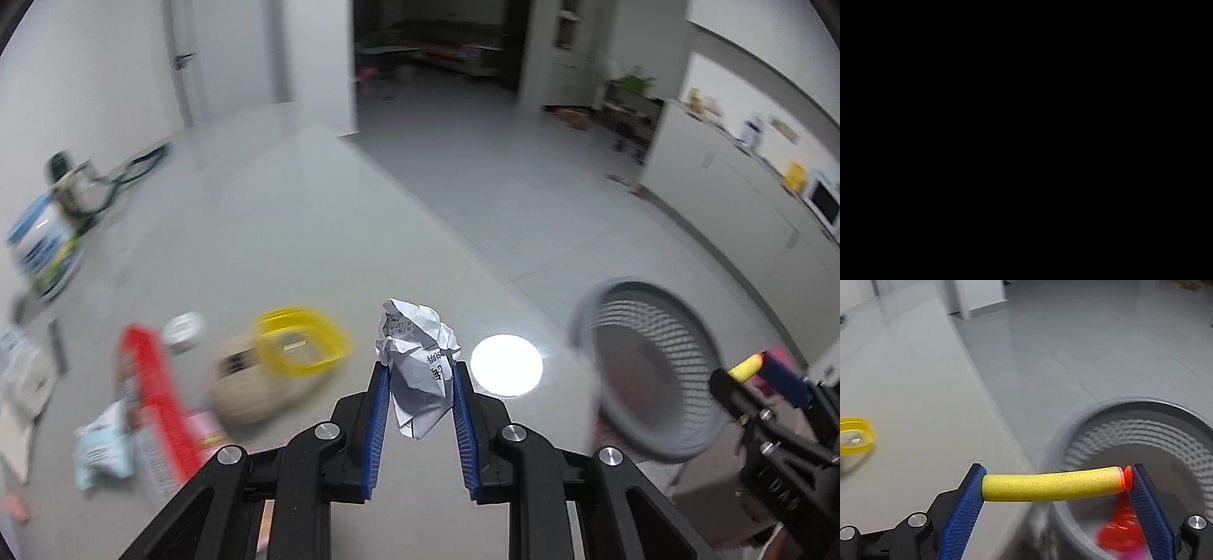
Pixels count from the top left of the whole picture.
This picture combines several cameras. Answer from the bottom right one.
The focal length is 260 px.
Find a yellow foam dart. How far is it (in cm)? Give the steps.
Location: (1051, 482)
Edge pixels: (1054, 473), (1056, 501)
Apparent size = √((1056 − 1054)² + (501 − 473)²) = 28 px
Actual size ≈ 1.3 cm
Depth = focal length × actual size ÷ apparent size = 260 × 1.3 ÷ 28 = 12.1 cm
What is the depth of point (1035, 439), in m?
1.25
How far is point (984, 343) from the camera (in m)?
1.94
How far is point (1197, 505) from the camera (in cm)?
35.9
